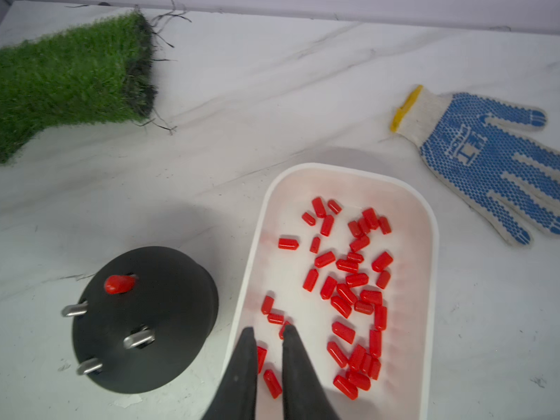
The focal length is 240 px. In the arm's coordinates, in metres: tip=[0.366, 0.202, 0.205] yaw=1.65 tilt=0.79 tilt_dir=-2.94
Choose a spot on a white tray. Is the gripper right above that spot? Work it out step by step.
White tray: at (275, 272)
Going straight down, the gripper lands at: (287, 306)
Error right in the picture ~ -0.012 m
Error up in the picture ~ 0.035 m
Picture right, in the arm's axes = (cos(yaw), sin(yaw)) = (cos(1.65), sin(1.65)) = (-0.079, 0.997)
Picture up, in the arm's axes = (-sin(yaw), cos(yaw)) = (-0.997, -0.079)
Move = error right * picture right + error up * picture up = -0.012 * (-0.079, 0.997) + 0.035 * (-0.997, -0.079) = (-0.034, -0.015) m
Target = tip + move = (0.366, 0.202) + (-0.034, -0.015) = (0.332, 0.187) m
Length of the move = sqrt((-0.034)**2 + (-0.015)**2) = 0.037 m
Lined up (within 0.02 m)? 0.037 >= 0.02, so no
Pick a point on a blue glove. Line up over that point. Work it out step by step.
Blue glove: at (513, 178)
Going straight down, the gripper lands at: (287, 306)
Error right in the picture ~ 0.265 m
Error up in the picture ~ 0.131 m
Picture right, in the arm's axes = (cos(yaw), sin(yaw)) = (cos(1.65), sin(1.65)) = (-0.079, 0.997)
Picture up, in the arm's axes = (-sin(yaw), cos(yaw)) = (-0.997, -0.079)
Move = error right * picture right + error up * picture up = 0.265 * (-0.079, 0.997) + 0.131 * (-0.997, -0.079) = (-0.152, 0.254) m
Target = tip + move = (0.366, 0.202) + (-0.152, 0.254) = (0.214, 0.456) m
Length of the move = sqrt((-0.152)**2 + 0.254**2) = 0.296 m
Lined up already (within 0.02 m)? 0.296 >= 0.02, so no
